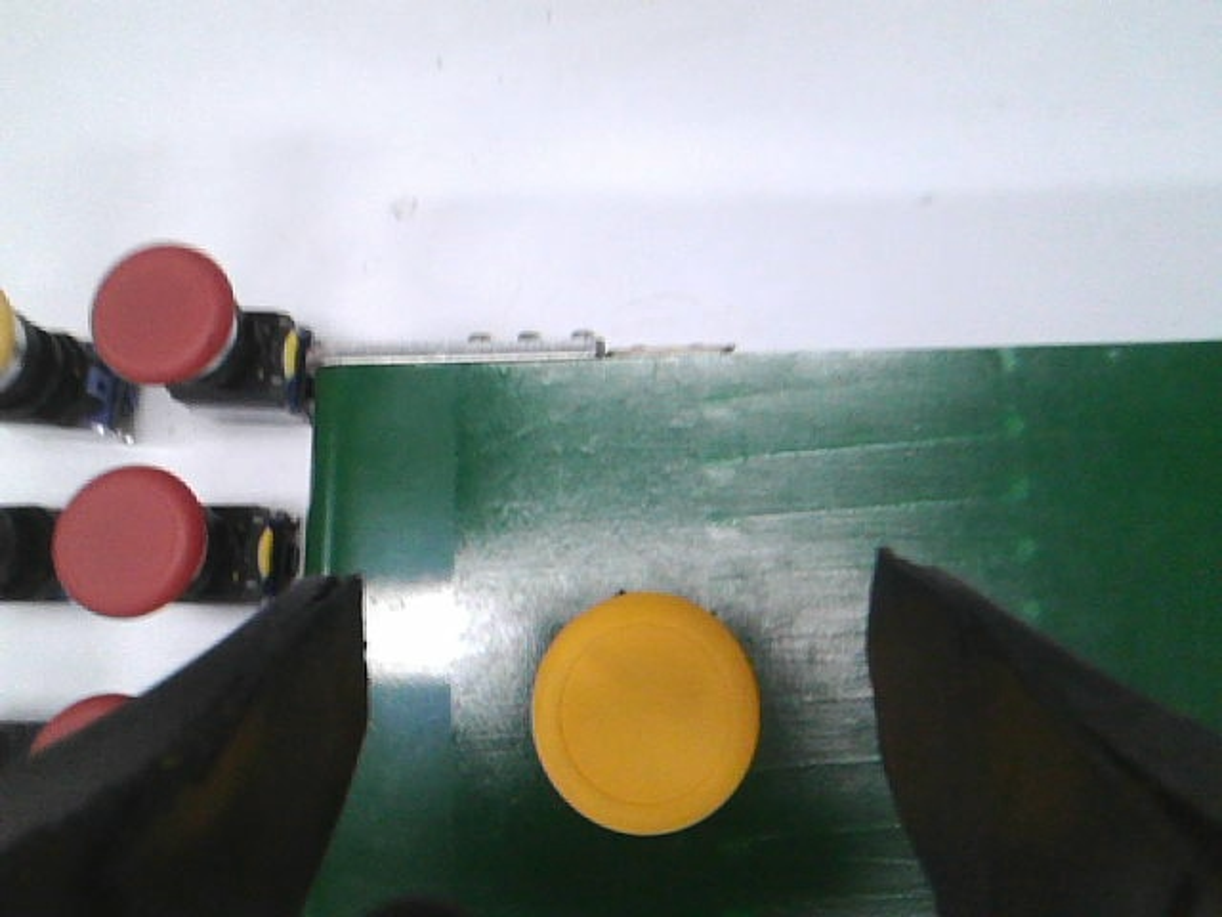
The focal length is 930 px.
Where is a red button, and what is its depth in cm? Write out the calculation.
Location: (128, 545)
Edges: (60, 576), (200, 506)
Apparent span = √((200 - 60)² + (576 - 506)²) = 157 px
Real span ≈ 3.8 cm
Distance from the camera = focal length · real span / apparent span = 930 · 3.8 / 157 = 22.5 cm
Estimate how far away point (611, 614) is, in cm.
18.2
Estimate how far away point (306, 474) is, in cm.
31.4
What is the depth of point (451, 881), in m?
0.222
